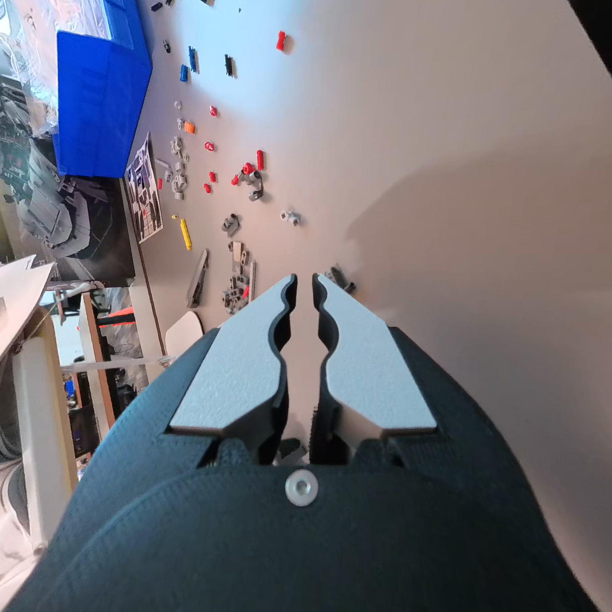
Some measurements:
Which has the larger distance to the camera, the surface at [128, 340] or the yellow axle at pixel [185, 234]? surface at [128, 340]
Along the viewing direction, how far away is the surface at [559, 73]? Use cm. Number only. 10.1
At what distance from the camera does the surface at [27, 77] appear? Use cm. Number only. 42.8
